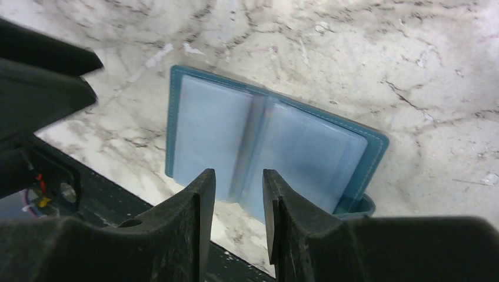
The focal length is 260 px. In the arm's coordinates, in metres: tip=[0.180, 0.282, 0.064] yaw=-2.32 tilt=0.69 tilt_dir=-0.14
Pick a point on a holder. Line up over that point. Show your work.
Holder: at (206, 129)
Where the gripper would land: (265, 151)
Error right in the image ≈ -0.047 m
Error up in the image ≈ 0.014 m
Image right, in the arm's axes = (cos(yaw), sin(yaw)) = (cos(-2.32), sin(-2.32)) = (-0.681, -0.732)
Image up, in the arm's axes = (-sin(yaw), cos(yaw)) = (0.732, -0.681)
Move = error right * image right + error up * image up = -0.047 * (-0.681, -0.732) + 0.014 * (0.732, -0.681) = (0.042, 0.025) m
Goal = tip + move = (0.180, 0.282) + (0.042, 0.025) = (0.222, 0.307) m
Distance to move = sqrt(0.042^2 + 0.025^2) = 0.049 m
Already lined up (within 0.02 m)? 0.049 >= 0.02, so no
